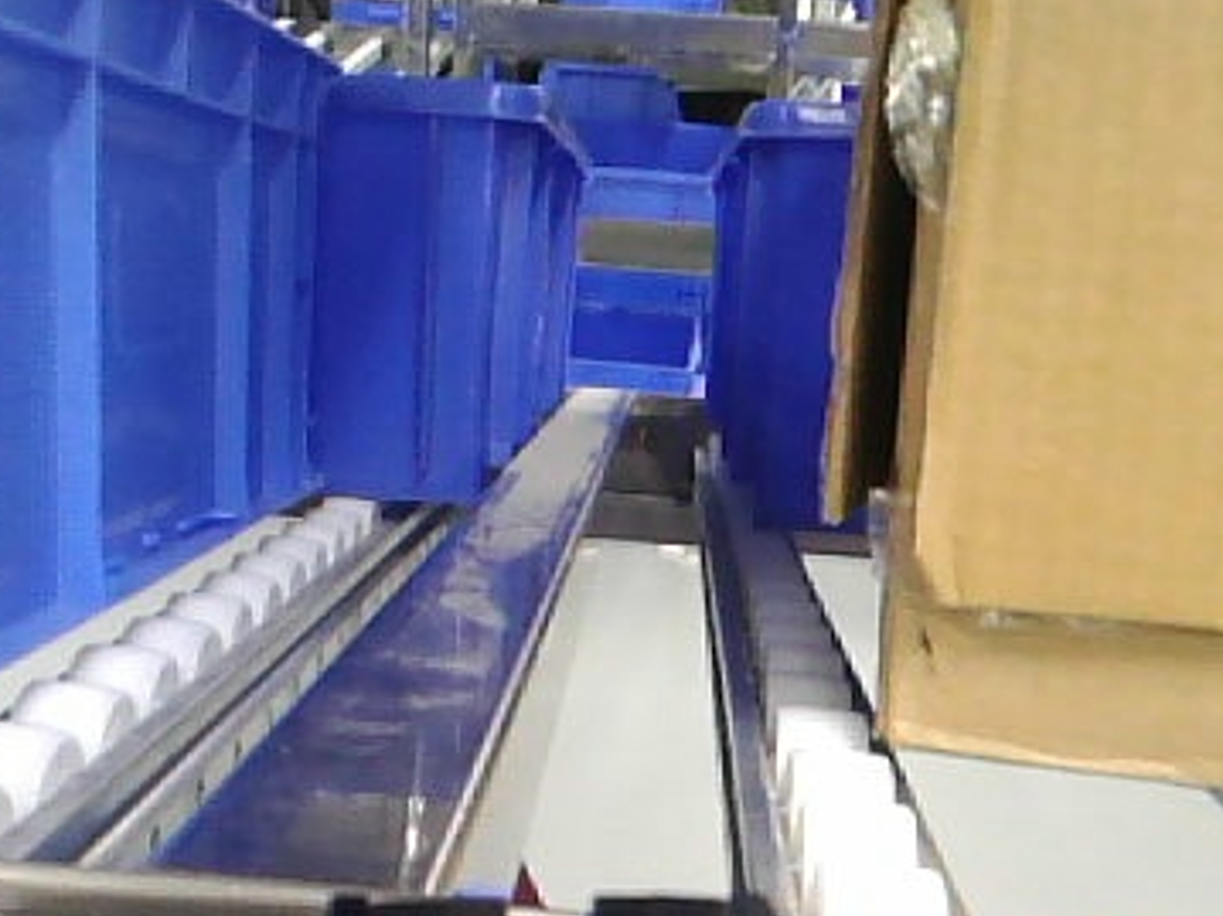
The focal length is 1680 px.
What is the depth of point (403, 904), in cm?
11.0
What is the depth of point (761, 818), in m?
0.355
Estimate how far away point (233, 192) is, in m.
0.539
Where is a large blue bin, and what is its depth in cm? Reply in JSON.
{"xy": [788, 175], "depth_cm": 69.3}
